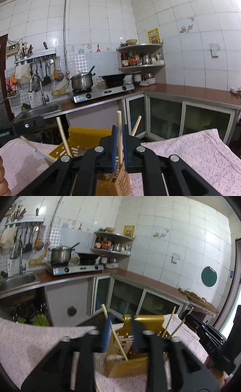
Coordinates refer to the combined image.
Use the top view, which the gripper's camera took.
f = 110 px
Camera-to-spot at pixel (68, 77) range?
[A] 0.71 m
[B] 0.39 m
[C] 1.27 m
[D] 0.22 m

C

Camera-to-chopstick at (119, 124) range?
[A] 0.41 m
[B] 0.12 m
[C] 0.75 m
[D] 0.23 m

B

Camera-to-spot at pixel (178, 15) range?
[A] 0.58 m
[B] 1.09 m
[C] 0.16 m
[D] 0.31 m

B

Camera-to-spot at pixel (149, 116) range?
[A] 1.35 m
[B] 0.71 m
[C] 2.57 m
[D] 0.38 m

A

Camera-to-spot at pixel (99, 80) range?
[A] 1.60 m
[B] 0.83 m
[C] 3.06 m

A

Camera-to-spot at pixel (80, 49) range?
[A] 2.67 m
[B] 1.38 m

B

Estimate the distance between the camera and the spot at pixel (114, 27).
[A] 1.60 m
[B] 0.89 m

A

